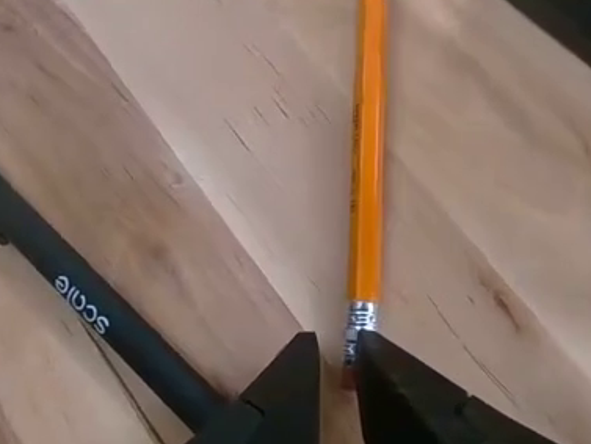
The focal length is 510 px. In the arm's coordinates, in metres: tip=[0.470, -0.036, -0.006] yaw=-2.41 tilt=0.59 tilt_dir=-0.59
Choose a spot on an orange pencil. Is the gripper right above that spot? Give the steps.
Orange pencil: at (369, 90)
Where the gripper would land: (346, 350)
Error right in the image ≈ 0.007 m
Error up in the image ≈ 0.056 m
Image right, in the arm's axes = (cos(yaw), sin(yaw)) = (cos(-2.41), sin(-2.41)) = (-0.744, -0.668)
Image up, in the arm's axes = (-sin(yaw), cos(yaw)) = (0.668, -0.744)
Move = error right × image right + error up × image up = 0.007 × (-0.744, -0.668) + 0.056 × (0.668, -0.744) = (0.032, -0.046) m
New position = tip + move = (0.470, -0.036) + (0.032, -0.046) = (0.502, -0.082) m
Length of the move = √(0.032² + (-0.046)²) = 0.056 m
Lined up (within 0.02 m)? 0.056 ≥ 0.02, so no
